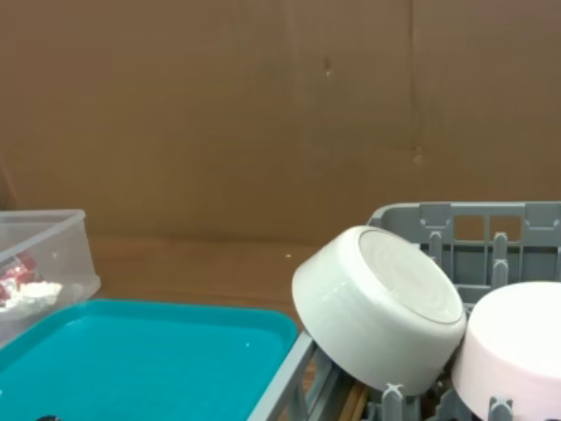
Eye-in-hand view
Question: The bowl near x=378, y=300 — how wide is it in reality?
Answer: The physical width of the bowl near x=378, y=300 comes out to 10.0cm.

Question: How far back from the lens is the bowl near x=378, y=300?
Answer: The z-distance from the camera to the bowl near x=378, y=300 is 26.7cm.

